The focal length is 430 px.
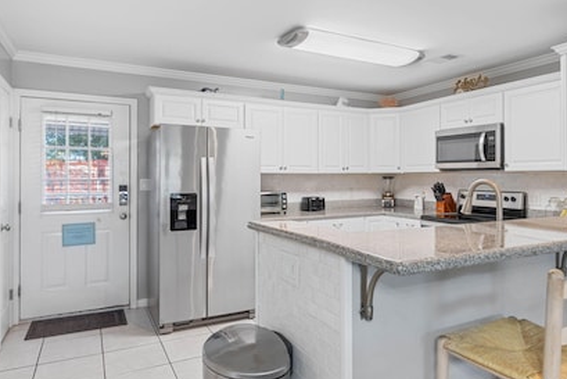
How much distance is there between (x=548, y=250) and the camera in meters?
1.41

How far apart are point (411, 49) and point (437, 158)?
133 centimetres

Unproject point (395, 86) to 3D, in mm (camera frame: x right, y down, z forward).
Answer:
(1336, -1219, 4927)

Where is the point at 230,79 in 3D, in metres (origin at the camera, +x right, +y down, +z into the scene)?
(-0.55, -1.16, 4.49)

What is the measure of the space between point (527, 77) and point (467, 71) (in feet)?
1.90

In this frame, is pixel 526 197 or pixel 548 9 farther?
pixel 526 197

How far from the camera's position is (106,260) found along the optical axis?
4168 millimetres

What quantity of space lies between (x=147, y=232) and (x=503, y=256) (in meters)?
3.62

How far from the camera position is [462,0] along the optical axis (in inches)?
99.5

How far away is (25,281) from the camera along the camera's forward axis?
3919 millimetres

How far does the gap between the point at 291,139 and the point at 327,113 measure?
0.55 meters

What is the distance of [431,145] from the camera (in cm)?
442

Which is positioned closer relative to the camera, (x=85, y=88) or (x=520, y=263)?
(x=520, y=263)

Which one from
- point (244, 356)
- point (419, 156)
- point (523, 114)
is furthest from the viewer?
point (419, 156)

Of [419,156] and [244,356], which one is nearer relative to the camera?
[244,356]

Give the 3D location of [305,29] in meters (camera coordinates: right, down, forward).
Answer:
(0.16, -1.14, 3.00)

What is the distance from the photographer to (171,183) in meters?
3.65

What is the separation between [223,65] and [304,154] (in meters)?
1.26

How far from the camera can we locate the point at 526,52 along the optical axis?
352 centimetres

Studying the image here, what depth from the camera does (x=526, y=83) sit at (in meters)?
3.42

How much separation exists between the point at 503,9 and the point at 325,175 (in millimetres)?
2777

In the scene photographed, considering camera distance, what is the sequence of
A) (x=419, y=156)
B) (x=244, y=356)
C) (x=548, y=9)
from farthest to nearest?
(x=419, y=156) → (x=548, y=9) → (x=244, y=356)

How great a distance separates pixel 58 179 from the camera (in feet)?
13.1
